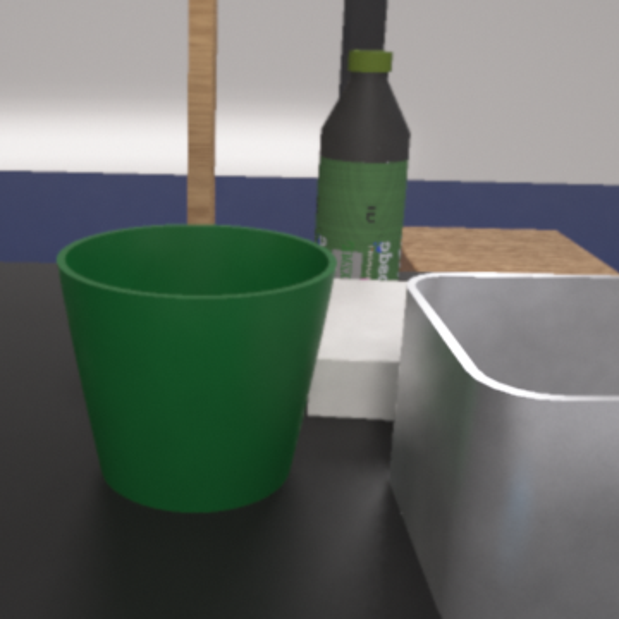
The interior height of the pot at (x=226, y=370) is 9.7 cm.
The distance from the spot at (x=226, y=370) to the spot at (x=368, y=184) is 29.5 cm.
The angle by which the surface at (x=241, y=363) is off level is 82 deg.
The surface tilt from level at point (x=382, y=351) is 0 deg.
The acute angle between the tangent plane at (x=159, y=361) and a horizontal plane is 82 deg.
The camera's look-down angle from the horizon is 18 deg.
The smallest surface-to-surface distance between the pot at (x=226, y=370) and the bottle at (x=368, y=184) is 18.7 cm.
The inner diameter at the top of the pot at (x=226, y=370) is 11.3 cm.
